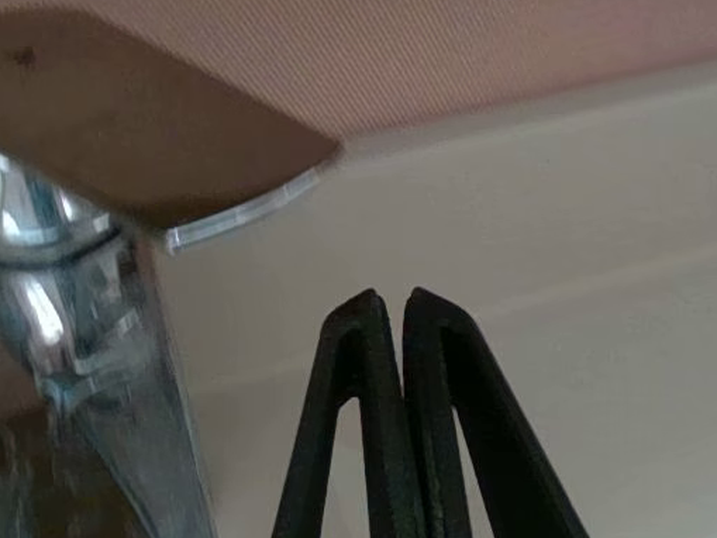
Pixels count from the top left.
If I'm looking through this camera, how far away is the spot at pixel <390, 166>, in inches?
Approximately 12.1 inches.
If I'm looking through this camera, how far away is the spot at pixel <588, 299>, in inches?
Approximately 14.3 inches.
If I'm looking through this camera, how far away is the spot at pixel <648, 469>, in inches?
Approximately 12.0 inches.
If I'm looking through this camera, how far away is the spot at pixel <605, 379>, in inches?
Approximately 13.1 inches.
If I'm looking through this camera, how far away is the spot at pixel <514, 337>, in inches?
Approximately 13.8 inches.
